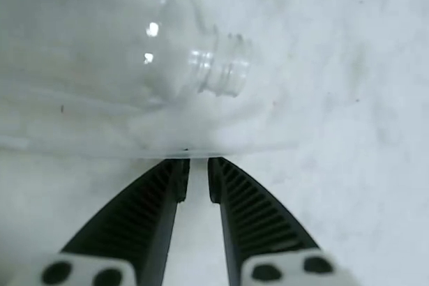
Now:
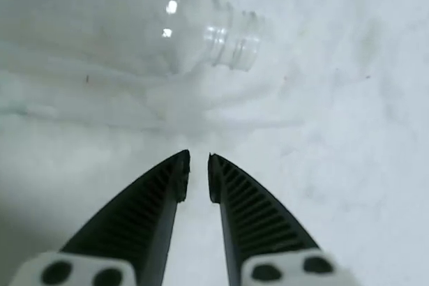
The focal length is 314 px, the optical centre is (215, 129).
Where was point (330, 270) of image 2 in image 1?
on the gripper
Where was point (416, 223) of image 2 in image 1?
[415, 243]
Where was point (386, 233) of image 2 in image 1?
[385, 254]
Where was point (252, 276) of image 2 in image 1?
on the gripper
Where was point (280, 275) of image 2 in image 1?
on the gripper
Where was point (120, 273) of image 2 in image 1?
on the gripper
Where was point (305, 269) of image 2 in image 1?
on the gripper
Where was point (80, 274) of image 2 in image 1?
on the gripper
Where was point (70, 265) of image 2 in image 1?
on the gripper
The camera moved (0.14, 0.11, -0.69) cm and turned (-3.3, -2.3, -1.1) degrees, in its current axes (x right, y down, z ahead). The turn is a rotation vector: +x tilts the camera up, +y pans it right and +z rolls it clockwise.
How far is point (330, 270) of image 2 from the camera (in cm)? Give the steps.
Match in image 1: it moves with the camera, so can't triangulate
Depth by eye ≈ 7.7 cm
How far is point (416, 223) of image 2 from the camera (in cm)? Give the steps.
Match in image 1: (415, 243)
Lens distortion: small
Corrected for the turn = (415, 243) rotated by (3.3, 2.3, 1.1) degrees = (427, 230)
Parallax in x = 427 − 416 = 11 px
Pixels from centre = 427 − 215 = 212 px
Depth = (focal length × move right − pixels from centre × move ahead) ÷ parallax = (314 × 0.14 − 212 × (-0.69)) ÷ 11 = (43.96 − (-146.28)) ÷ 11 = 190.24 ÷ 11 = 17.3 cm
